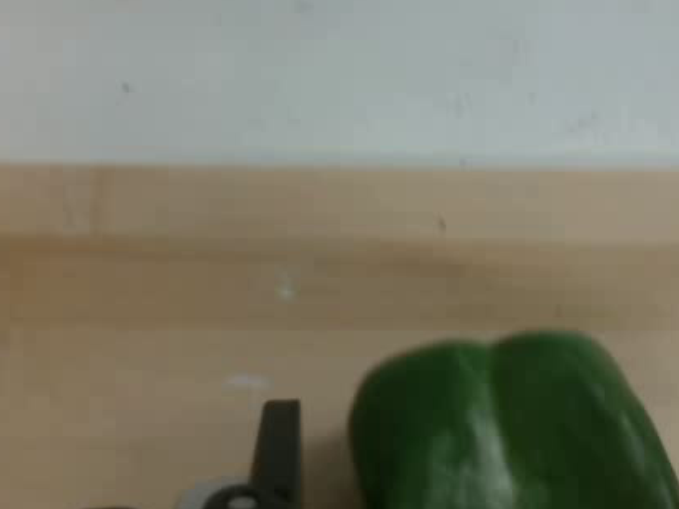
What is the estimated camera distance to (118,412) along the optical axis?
0.255m

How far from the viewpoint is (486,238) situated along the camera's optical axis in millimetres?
275

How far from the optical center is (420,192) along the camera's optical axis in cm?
27.9

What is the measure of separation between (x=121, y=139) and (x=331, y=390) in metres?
0.092

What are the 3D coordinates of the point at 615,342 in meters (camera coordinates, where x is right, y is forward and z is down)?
(0.074, 0.267, 0.024)

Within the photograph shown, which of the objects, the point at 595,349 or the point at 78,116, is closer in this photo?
the point at 595,349

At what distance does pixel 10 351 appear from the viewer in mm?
259

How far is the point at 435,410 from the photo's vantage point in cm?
19.8

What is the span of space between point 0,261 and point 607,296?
162mm

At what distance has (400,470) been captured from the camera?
0.194m

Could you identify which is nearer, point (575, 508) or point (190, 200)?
point (575, 508)

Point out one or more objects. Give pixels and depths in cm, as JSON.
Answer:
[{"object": "pepper", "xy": [527, 460], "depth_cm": 19.3}]

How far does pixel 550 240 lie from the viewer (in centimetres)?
27.6

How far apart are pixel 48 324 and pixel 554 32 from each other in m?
0.168

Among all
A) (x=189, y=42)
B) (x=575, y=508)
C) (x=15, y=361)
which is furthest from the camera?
(x=189, y=42)

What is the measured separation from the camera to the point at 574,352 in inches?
8.12

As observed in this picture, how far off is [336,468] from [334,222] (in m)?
0.067

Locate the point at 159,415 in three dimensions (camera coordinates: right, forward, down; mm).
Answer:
(-46, 255, 41)
